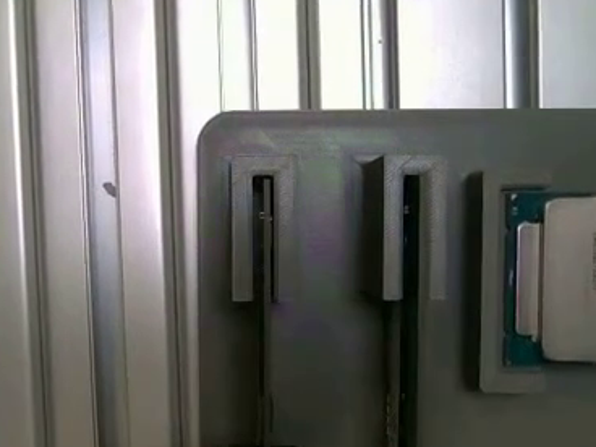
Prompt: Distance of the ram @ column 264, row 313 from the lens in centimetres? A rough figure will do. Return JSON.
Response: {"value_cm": 17}

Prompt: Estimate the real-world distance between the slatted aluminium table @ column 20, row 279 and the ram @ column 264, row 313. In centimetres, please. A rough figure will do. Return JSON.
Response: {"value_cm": 7}

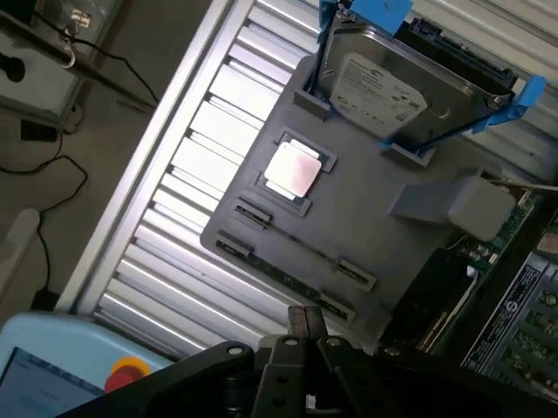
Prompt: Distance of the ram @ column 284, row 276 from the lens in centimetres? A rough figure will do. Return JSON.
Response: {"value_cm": 32}

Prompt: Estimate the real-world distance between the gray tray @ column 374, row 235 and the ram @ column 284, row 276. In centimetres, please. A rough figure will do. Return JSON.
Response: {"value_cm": 9}

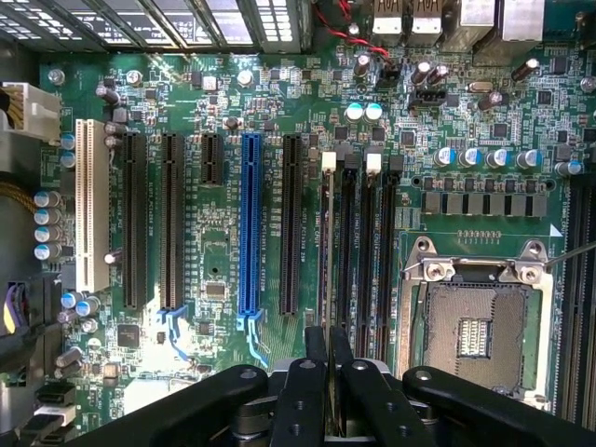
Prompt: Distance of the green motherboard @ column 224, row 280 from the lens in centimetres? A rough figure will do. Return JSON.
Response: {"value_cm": 19}

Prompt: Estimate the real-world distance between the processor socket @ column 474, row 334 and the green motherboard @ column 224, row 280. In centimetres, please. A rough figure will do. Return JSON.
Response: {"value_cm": 13}

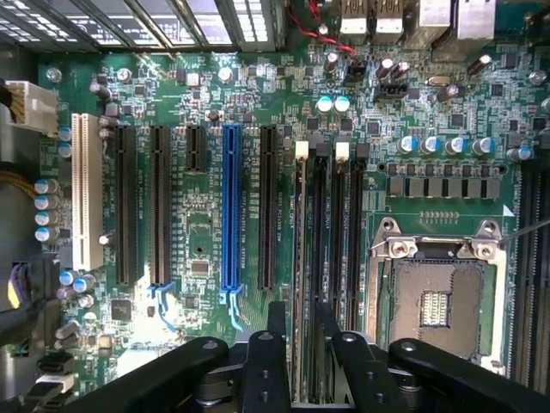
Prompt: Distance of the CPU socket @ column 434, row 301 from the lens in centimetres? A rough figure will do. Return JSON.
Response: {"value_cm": 19}

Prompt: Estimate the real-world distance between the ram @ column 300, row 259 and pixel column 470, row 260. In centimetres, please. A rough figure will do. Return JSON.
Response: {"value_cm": 9}

